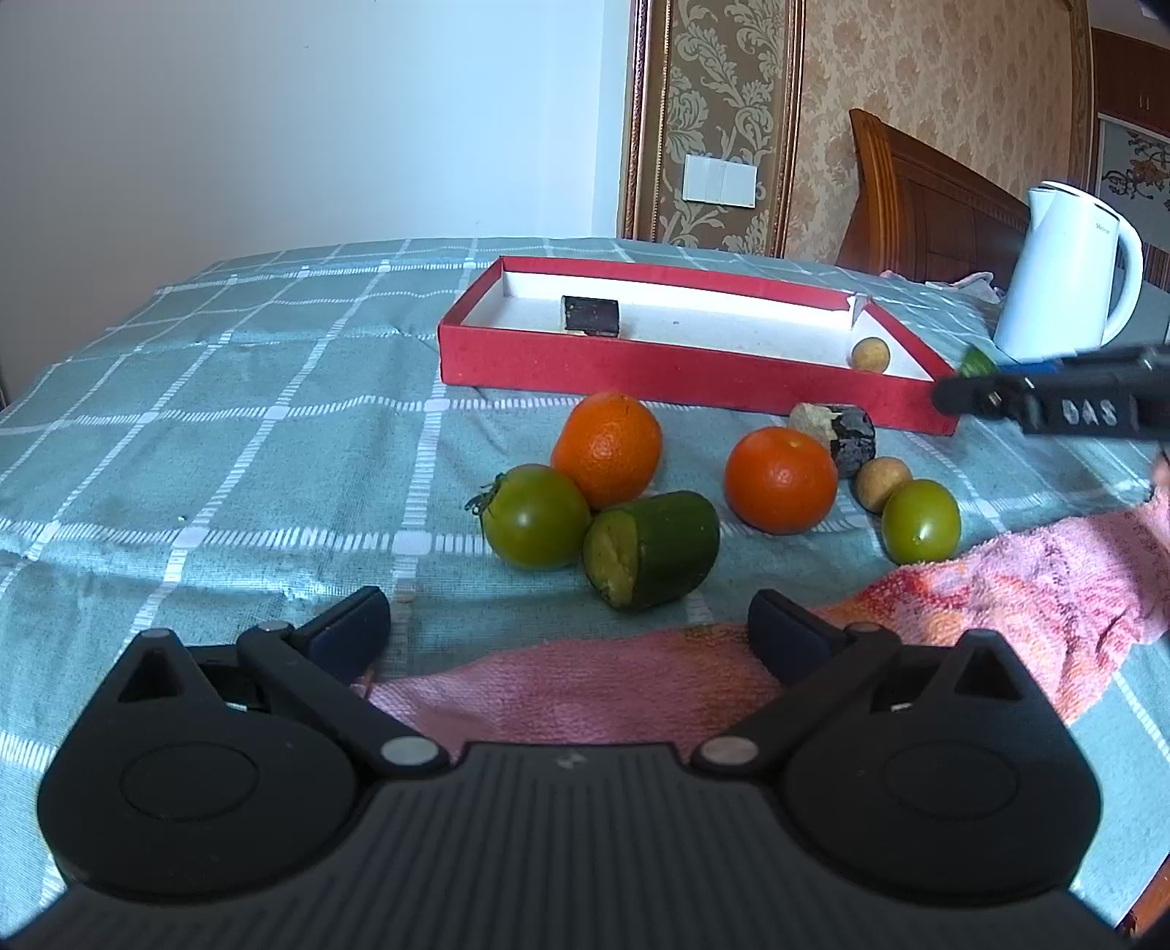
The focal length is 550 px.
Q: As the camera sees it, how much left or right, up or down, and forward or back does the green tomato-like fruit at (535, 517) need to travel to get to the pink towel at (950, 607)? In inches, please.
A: 5.0 in right, then 1.1 in down, then 0.9 in back
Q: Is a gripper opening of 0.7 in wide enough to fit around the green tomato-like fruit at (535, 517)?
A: no
